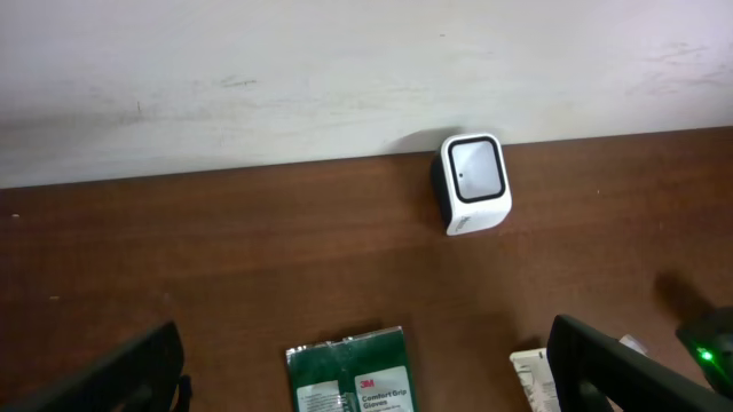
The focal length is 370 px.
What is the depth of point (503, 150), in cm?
61.4
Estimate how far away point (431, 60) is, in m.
0.404
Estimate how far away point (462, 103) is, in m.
0.491
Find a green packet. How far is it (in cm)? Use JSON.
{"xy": [349, 373], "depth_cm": 43.7}
